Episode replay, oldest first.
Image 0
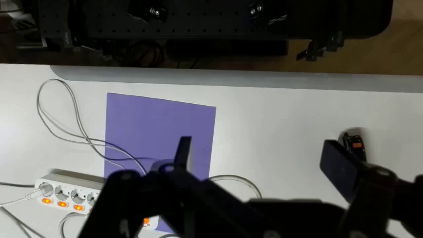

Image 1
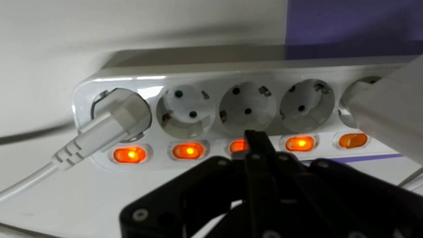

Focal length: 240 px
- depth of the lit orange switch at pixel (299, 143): 7.1 in
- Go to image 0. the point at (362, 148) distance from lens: 19.0 in
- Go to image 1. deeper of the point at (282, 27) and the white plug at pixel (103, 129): The point at (282, 27)
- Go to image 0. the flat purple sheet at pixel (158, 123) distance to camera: 22.4 in
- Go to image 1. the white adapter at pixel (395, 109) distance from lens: 5.2 in
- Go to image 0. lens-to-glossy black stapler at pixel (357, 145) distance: 19.0 in
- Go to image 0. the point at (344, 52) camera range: 48.5 in
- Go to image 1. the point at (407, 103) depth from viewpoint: 5.1 in
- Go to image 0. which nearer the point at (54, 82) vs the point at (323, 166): The point at (323, 166)
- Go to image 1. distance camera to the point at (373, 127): 5.7 in
